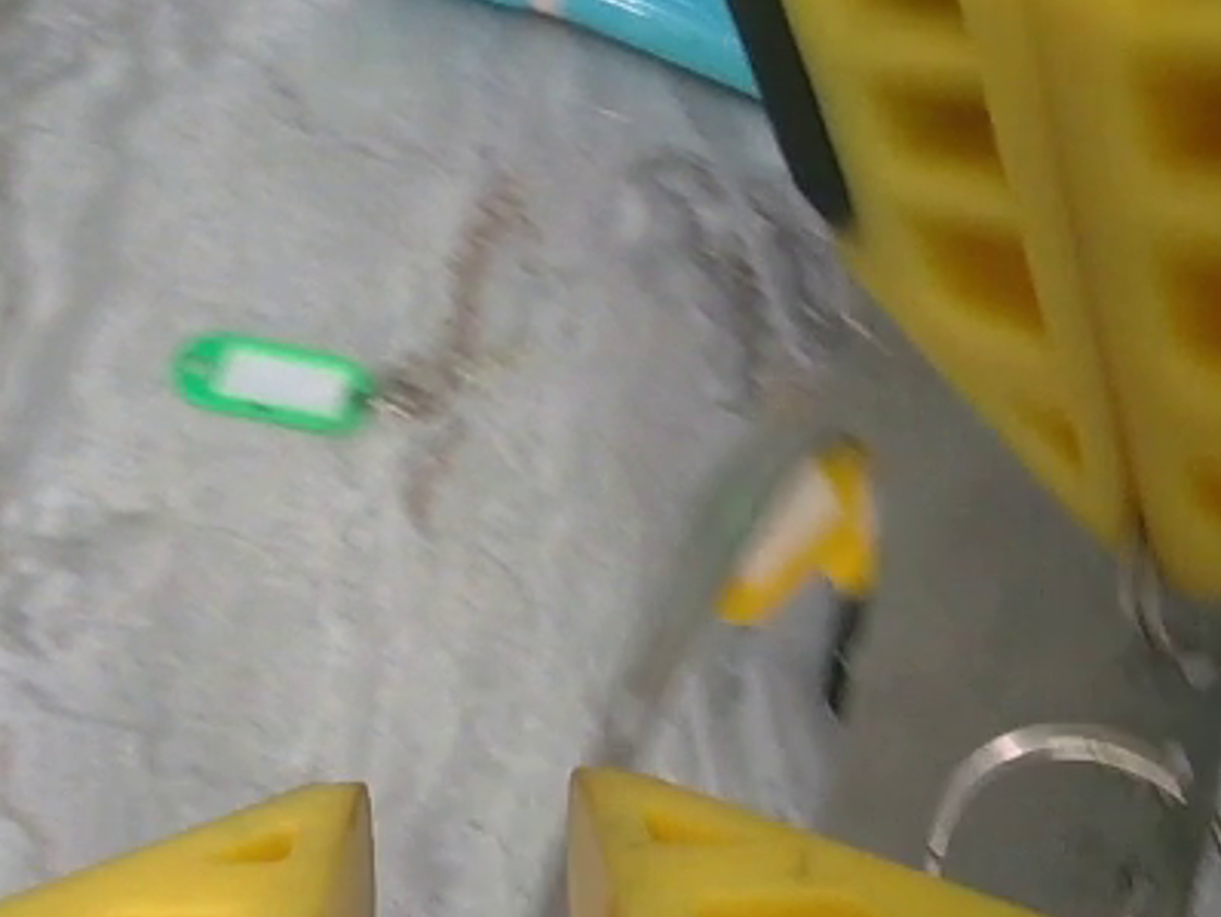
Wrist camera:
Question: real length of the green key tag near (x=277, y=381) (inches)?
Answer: 1.9 in

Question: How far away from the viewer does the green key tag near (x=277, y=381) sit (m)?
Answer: 0.291 m

